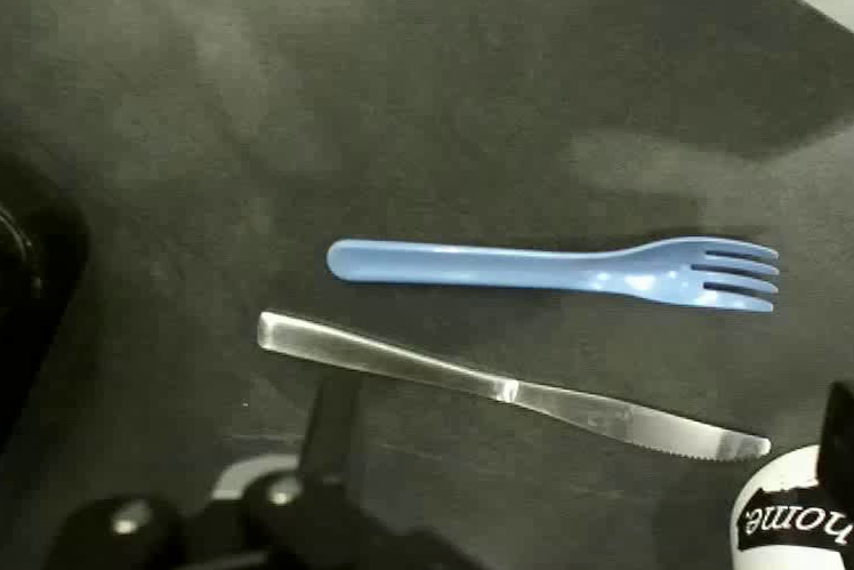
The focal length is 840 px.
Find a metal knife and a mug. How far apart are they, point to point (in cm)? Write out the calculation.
Metal knife: at (510, 390), depth: about 35.2 cm
Mug: at (791, 528), depth: about 29.3 cm
Offset across the image: about 10.3 cm
Depth offset = 35.2 - 29.3 = 5.9 cm
Total distance = sqrt(offset across the image^2 + depth offset^2) = sqrt(10.3^2 + 5.9^2) = 11.9 cm
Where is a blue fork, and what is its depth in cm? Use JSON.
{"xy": [550, 269], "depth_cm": 32.2}
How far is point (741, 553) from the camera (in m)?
0.315
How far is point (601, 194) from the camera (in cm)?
31.2
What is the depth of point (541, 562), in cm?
38.2
